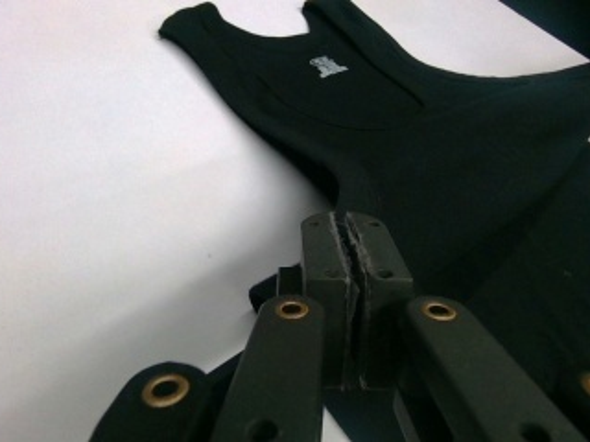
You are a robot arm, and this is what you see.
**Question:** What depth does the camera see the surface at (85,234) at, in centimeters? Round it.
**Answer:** 19 cm

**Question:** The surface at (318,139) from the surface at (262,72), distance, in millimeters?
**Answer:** 78 mm

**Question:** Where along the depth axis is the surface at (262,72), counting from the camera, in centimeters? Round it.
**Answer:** 30 cm

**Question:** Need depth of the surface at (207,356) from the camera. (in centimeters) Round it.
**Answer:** 17 cm

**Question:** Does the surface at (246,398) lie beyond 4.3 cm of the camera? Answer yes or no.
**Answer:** Yes

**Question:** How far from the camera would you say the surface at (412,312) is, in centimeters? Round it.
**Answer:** 7 cm

